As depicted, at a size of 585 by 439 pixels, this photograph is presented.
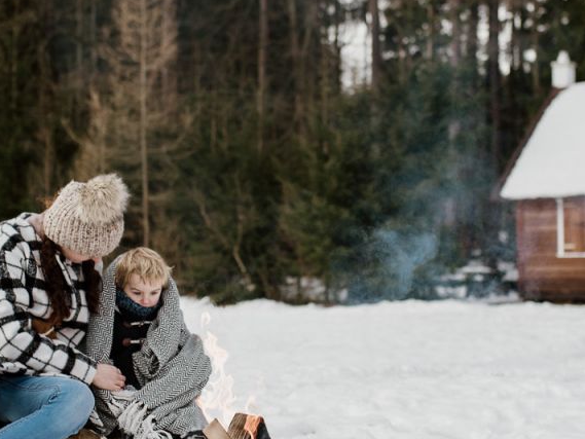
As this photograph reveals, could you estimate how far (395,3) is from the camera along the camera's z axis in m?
27.0

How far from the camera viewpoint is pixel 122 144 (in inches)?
823

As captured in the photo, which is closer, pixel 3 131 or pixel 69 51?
pixel 3 131

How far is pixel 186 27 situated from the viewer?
3093 centimetres

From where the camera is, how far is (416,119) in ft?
63.5

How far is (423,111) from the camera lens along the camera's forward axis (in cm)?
1937

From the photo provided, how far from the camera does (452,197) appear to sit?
19577mm

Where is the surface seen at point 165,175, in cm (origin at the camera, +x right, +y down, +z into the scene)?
(-286, -99, 2090)

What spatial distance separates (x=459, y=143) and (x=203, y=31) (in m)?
14.5

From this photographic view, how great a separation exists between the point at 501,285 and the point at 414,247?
3.12m

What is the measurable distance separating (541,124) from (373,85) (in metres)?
4.45

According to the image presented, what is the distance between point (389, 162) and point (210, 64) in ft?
45.8

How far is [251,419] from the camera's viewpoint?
4.03 m

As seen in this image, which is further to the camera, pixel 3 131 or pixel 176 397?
pixel 3 131

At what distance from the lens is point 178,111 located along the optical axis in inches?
880

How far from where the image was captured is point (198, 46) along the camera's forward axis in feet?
103

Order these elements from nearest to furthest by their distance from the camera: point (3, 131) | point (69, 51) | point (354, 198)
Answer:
point (354, 198) → point (3, 131) → point (69, 51)

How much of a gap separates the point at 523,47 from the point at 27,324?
28.0 meters

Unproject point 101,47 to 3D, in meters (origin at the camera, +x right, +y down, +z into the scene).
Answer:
(-4.49, -4.03, 21.89)

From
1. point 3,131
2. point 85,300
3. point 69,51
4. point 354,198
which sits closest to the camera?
point 85,300

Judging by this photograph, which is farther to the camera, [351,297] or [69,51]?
[69,51]

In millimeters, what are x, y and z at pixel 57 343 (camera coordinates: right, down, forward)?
(-1061, 561, 4198)

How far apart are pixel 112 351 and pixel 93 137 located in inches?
678
